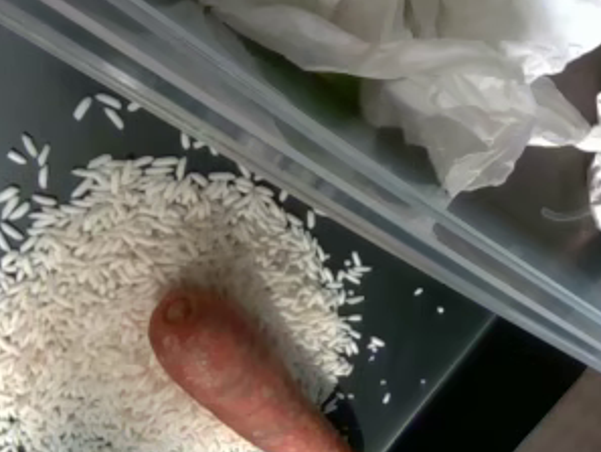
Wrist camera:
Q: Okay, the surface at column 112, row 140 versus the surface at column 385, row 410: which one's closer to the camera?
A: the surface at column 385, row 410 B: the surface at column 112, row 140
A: B
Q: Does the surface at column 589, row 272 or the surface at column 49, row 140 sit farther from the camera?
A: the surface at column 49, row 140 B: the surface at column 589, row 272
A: B
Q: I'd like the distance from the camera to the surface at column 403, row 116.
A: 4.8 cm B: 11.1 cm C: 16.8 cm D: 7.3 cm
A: C
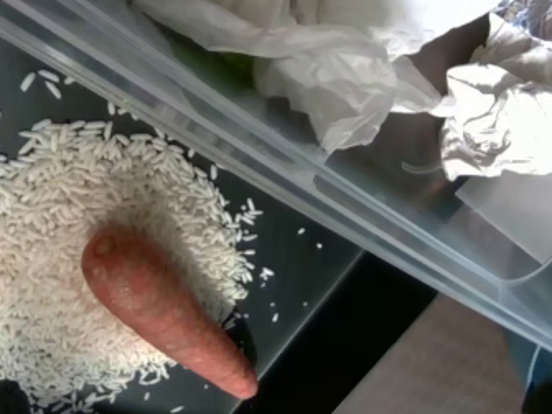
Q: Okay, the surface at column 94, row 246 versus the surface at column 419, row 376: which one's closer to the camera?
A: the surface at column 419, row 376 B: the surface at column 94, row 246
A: B
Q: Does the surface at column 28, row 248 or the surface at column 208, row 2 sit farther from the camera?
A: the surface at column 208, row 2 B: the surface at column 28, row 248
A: B
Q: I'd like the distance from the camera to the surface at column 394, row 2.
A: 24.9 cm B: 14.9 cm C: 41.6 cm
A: B
